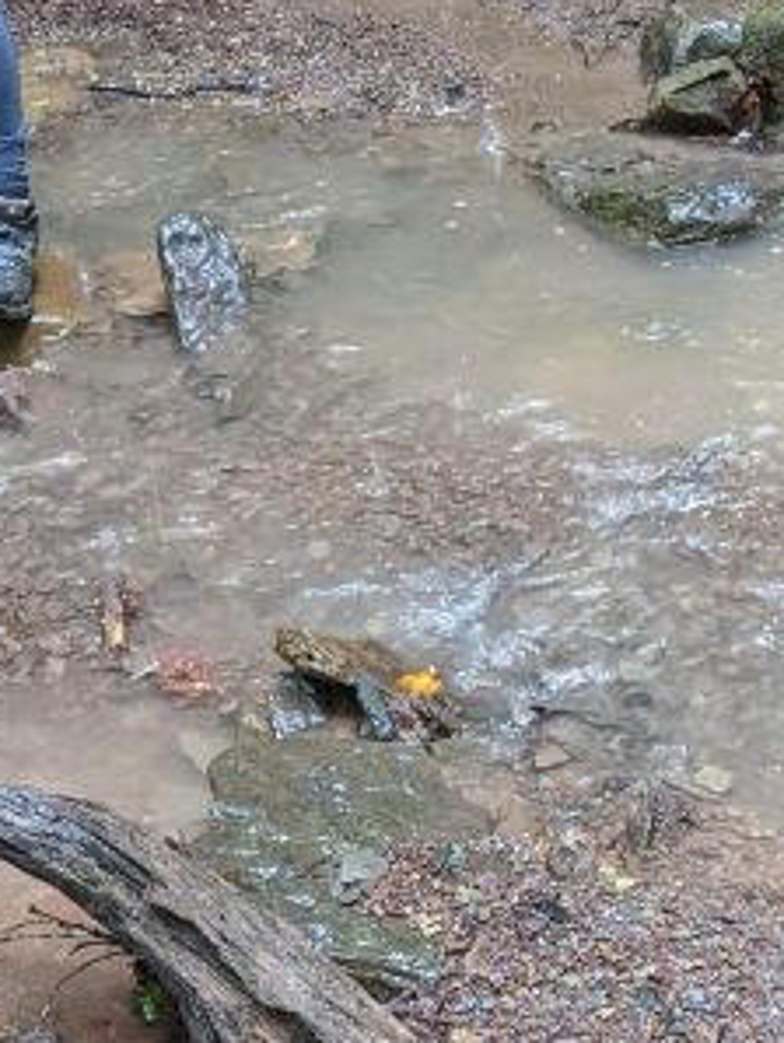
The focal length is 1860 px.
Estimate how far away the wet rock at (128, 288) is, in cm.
614.8
